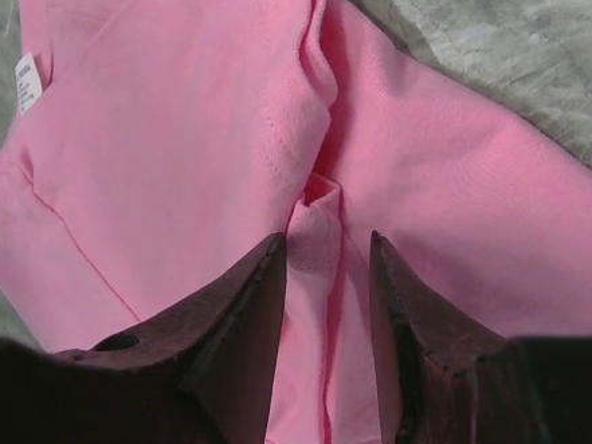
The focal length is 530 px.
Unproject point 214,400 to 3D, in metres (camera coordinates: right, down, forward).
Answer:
(-0.012, 0.026, 0.080)

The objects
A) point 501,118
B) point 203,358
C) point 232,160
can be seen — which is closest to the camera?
point 203,358

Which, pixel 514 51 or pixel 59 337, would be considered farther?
pixel 59 337

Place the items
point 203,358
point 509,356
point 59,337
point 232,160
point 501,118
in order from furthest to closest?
point 59,337 → point 232,160 → point 501,118 → point 203,358 → point 509,356

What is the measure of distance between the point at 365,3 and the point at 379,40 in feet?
0.059

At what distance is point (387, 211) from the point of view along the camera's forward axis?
5.87 inches

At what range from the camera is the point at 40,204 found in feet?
0.852

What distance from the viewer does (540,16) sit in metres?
0.120

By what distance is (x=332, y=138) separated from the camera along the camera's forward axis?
5.95 inches

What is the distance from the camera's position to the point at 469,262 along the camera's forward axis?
0.141m

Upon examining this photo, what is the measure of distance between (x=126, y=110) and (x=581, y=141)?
0.529 ft

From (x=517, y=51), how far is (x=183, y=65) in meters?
0.110

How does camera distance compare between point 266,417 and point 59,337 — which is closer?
point 266,417

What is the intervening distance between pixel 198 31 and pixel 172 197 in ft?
0.210

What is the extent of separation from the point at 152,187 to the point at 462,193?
125mm

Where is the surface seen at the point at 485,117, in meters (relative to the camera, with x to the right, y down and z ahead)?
(0.047, -0.026, 0.126)

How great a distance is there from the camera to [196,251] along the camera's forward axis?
0.672ft

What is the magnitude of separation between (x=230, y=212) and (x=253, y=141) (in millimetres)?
34

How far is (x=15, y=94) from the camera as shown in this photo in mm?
273

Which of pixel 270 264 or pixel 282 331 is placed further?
pixel 282 331

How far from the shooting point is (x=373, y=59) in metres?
0.137

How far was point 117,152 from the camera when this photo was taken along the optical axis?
218mm

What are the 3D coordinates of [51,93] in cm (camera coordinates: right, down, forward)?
(-10.5, -5.6, 23.3)
